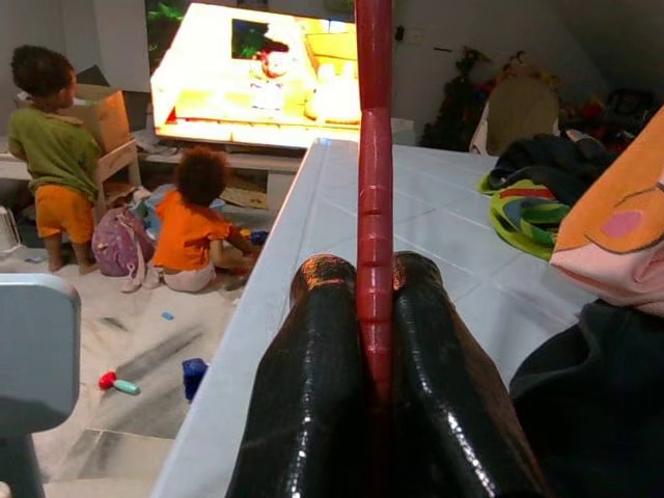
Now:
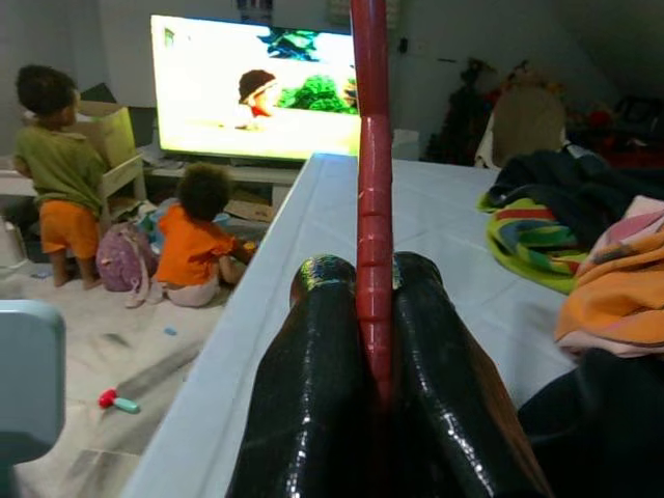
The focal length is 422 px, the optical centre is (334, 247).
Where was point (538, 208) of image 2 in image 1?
[539, 187]
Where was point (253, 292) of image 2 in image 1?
[274, 261]
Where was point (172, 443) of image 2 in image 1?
[217, 386]
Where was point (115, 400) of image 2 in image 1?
[115, 382]
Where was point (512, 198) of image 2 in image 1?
[512, 180]
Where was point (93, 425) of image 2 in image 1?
[94, 406]
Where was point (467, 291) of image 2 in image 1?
[474, 262]
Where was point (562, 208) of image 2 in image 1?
[562, 188]
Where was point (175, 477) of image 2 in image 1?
[224, 413]
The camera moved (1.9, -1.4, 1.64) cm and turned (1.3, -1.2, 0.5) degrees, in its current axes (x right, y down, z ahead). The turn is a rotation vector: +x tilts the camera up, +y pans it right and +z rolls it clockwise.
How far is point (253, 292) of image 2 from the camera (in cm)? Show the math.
Match in image 1: (274, 261)
Lens distortion: small
Without the rotation = (274, 261) rotated by (-1.3, 1.2, -0.5) degrees = (283, 271)
Disparity in x = 283 - 253 = 30 px
Pixels from centre = 283 - 334 = -51 px
Depth = (focal length * move right - pixels from centre * move ahead) / disparity = (422 * 1.9 - (-51) * 1.64) / 30 = (801.8 - (-83.64)) / 30 = 885.44 / 30 = 29.5 cm
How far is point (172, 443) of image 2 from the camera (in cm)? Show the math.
Match in image 1: (217, 386)
Lens distortion: small
Without the rotation = (217, 386) rotated by (-1.3, 1.2, -0.5) degrees = (227, 397)
Disparity in x = 227 - 172 = 55 px
Pixels from centre = 227 - 334 = -107 px
Depth = (focal length * move right - pixels from centre * move ahead) / disparity = (422 * 1.9 - (-107) * 1.64) / 55 = (801.8 - (-175.48)) / 55 = 977.28 / 55 = 17.8 cm
